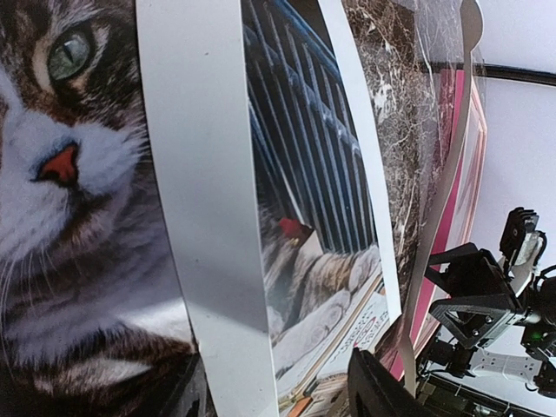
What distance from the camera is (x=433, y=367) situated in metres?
0.62

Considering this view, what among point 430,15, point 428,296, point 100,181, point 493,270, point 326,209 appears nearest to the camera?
point 100,181

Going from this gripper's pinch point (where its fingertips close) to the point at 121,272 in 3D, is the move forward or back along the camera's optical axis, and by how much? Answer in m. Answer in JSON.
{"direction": "back", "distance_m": 0.023}

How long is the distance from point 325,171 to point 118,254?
86mm

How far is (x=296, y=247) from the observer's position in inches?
4.70

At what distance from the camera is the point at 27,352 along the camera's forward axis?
0.05 metres

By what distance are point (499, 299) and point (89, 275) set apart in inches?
12.32

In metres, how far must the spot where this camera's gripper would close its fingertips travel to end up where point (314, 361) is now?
0.08

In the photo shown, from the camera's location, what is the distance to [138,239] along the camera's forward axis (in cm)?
7.2

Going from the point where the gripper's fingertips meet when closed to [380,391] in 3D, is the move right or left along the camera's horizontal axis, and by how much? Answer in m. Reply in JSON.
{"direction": "right", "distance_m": 0.026}

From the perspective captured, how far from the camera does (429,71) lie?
0.715 feet

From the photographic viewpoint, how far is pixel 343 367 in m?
0.20

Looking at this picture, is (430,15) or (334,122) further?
(430,15)

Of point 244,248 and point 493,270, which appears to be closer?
point 244,248

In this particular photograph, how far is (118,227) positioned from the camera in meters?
0.07

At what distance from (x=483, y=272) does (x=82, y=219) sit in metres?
0.35

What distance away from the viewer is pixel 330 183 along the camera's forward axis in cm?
12.6

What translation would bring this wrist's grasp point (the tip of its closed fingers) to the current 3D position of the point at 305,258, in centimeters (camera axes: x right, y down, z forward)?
(1.2, -3.3, 3.3)

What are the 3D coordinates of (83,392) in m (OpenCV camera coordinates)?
(-0.056, 0.054, 0.065)

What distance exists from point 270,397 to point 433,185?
259 millimetres

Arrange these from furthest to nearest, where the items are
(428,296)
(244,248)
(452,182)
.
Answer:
(428,296)
(452,182)
(244,248)

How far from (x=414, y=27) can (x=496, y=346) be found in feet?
3.18

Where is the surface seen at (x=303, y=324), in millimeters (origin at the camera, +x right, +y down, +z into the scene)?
(16, 57, 139)

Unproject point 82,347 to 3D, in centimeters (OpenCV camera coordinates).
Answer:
(-5.1, 3.8, 6.4)

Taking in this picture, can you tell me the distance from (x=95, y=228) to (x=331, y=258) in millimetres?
107

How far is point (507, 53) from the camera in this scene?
0.50m

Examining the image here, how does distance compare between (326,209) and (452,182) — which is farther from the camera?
(452,182)
